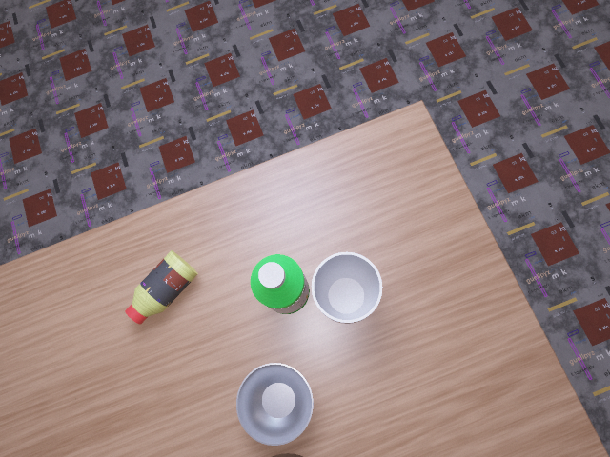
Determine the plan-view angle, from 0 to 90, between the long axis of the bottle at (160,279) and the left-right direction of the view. 48°
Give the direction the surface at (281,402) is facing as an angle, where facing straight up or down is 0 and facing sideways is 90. 0°
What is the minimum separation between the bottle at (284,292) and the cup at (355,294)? 1.0 centimeters
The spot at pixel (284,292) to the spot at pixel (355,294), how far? 15.0 centimeters
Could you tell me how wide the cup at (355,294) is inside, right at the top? 8.2 centimeters
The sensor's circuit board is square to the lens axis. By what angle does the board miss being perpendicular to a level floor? 74°
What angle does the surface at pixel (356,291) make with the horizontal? 1°
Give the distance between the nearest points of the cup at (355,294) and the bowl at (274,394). 8.1 centimeters
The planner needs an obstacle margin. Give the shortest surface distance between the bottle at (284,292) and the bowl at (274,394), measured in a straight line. 6.7 centimeters
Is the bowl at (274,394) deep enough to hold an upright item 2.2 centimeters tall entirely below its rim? yes
